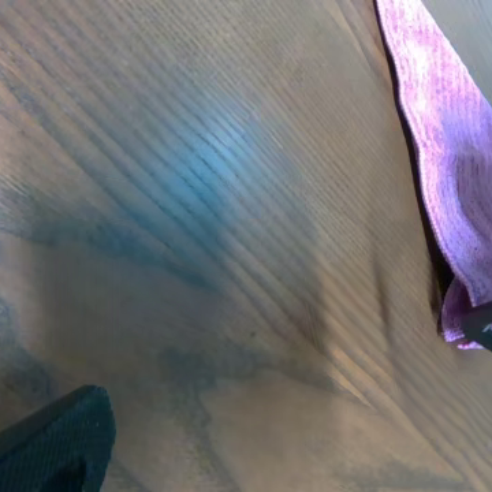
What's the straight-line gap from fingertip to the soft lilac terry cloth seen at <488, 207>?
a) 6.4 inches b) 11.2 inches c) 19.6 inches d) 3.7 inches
b) 11.2 inches

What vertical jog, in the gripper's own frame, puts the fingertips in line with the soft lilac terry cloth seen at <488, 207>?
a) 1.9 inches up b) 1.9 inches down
b) 1.9 inches down

